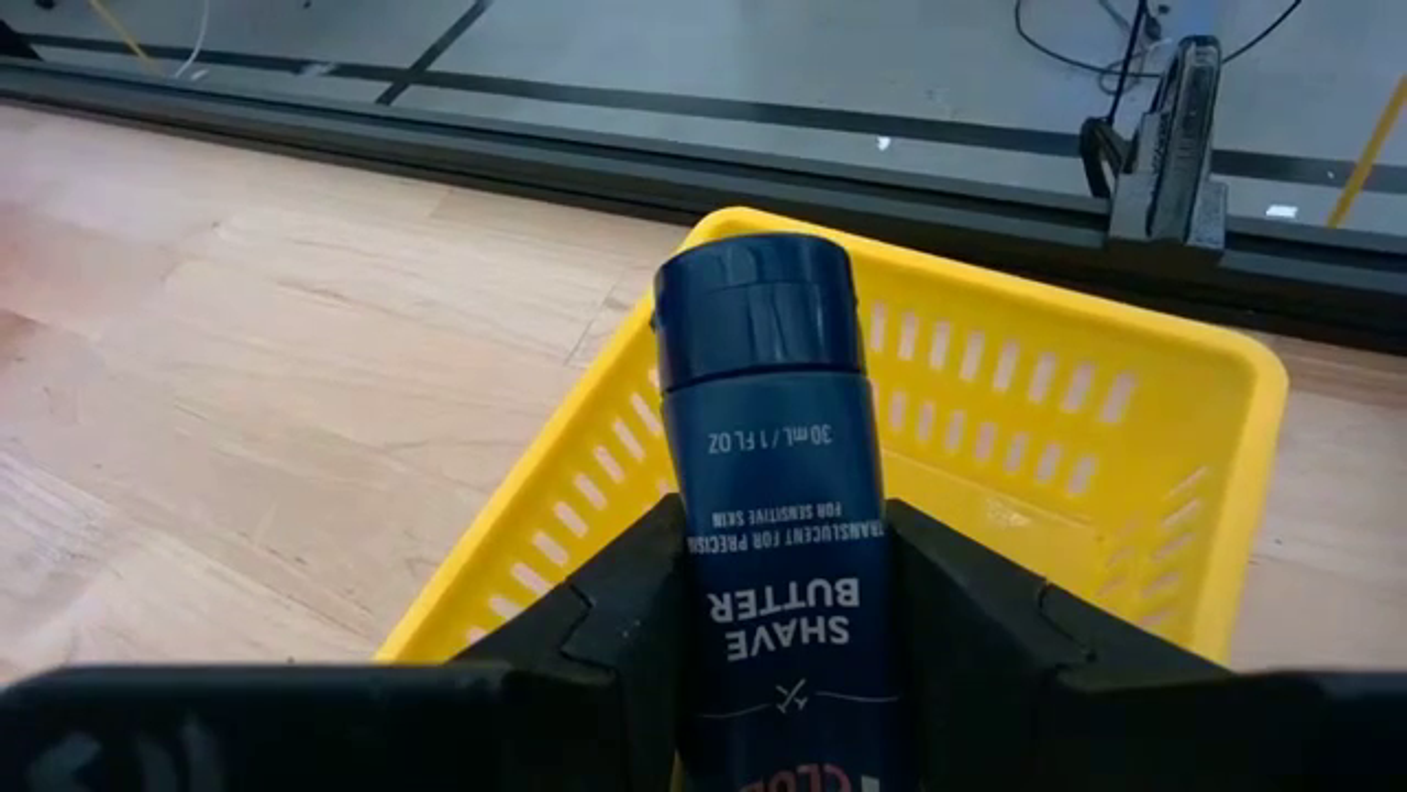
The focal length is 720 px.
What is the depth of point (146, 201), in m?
0.33
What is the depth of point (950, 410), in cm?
16.3
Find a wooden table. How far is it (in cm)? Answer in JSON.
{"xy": [242, 377], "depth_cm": 25.0}
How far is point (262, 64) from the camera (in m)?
2.37
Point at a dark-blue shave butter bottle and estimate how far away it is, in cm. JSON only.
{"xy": [768, 460], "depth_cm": 8.2}
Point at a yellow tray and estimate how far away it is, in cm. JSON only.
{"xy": [1100, 441], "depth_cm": 14.8}
